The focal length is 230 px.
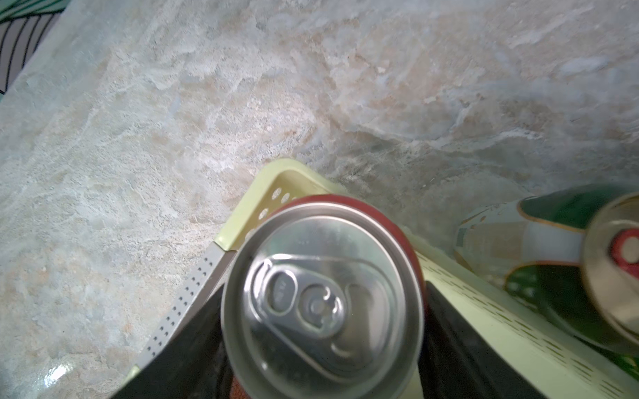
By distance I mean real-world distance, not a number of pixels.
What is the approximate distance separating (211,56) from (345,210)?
27.9 cm

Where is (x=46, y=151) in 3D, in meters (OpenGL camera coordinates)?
(-0.316, 0.052, -0.275)

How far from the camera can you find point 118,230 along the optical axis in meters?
0.242

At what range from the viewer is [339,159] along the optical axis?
22.0 centimetres

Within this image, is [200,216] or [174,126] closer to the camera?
[200,216]

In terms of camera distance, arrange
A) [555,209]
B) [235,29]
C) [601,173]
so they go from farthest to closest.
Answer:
[235,29], [601,173], [555,209]

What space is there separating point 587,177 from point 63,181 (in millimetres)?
507

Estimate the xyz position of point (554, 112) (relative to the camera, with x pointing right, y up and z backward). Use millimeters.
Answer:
(205, 71, -201)

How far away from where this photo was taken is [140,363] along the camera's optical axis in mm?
140

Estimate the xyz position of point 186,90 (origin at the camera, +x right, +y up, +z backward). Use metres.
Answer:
(-0.148, 0.114, -0.263)

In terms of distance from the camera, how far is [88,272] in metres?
0.237

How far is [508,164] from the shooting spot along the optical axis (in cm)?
19.8

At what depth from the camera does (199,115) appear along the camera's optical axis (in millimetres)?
254

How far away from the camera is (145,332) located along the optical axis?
21.6cm

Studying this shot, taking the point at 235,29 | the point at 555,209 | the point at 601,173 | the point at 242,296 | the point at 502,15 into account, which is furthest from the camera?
the point at 235,29

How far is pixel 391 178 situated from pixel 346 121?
0.067 metres

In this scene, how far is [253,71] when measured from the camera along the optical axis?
10.00 inches

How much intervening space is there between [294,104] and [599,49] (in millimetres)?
282

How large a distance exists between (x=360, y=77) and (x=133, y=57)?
275mm

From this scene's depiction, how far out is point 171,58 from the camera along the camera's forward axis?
27.5 cm

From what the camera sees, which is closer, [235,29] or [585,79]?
[585,79]

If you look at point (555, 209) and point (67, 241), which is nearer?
point (555, 209)

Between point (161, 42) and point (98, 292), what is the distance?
266mm
